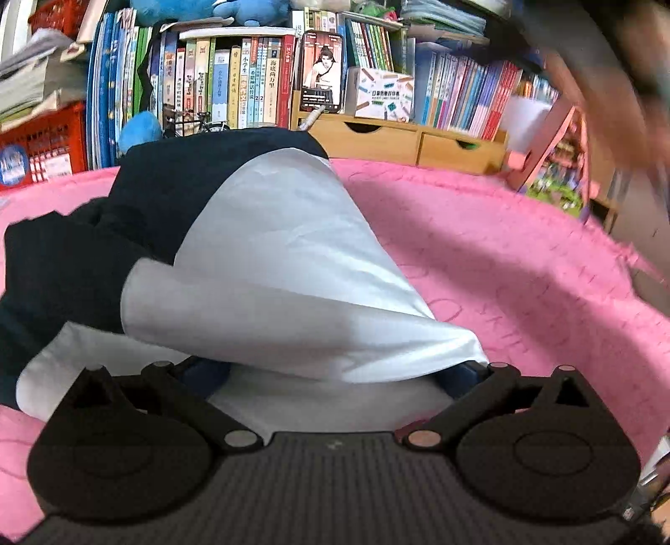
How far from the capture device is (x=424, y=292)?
224mm

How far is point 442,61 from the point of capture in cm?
48.9

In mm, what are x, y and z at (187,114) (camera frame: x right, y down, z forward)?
(-247, -268, 439)

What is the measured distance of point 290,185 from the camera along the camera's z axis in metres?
0.19

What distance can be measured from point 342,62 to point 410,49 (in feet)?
0.49

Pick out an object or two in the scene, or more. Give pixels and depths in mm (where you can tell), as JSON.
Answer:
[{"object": "white shirt", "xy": [284, 268]}, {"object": "blue plush ball", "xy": [140, 130], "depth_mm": 372}, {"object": "wooden drawer box", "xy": [401, 138], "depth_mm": 538}, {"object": "pink cover", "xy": [502, 268], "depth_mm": 275}, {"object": "packed bookshelf", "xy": [235, 84], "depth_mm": 449}, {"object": "pink toy house", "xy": [552, 164], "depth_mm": 472}]

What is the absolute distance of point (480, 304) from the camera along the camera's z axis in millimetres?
220

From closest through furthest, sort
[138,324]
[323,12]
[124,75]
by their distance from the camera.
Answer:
1. [138,324]
2. [124,75]
3. [323,12]

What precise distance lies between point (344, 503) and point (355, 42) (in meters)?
0.65

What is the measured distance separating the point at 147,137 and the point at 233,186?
0.34 m

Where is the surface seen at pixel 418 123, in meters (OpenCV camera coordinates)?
(0.169, -0.300, 0.562)

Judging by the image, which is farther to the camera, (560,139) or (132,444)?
(560,139)

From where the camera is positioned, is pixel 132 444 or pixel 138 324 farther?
pixel 138 324

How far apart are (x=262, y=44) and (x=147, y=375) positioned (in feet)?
1.76

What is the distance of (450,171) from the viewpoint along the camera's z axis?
1.831 ft

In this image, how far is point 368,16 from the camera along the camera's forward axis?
0.45 m

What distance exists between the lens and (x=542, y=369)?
6.50 inches

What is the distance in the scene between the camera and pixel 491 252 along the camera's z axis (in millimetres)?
302
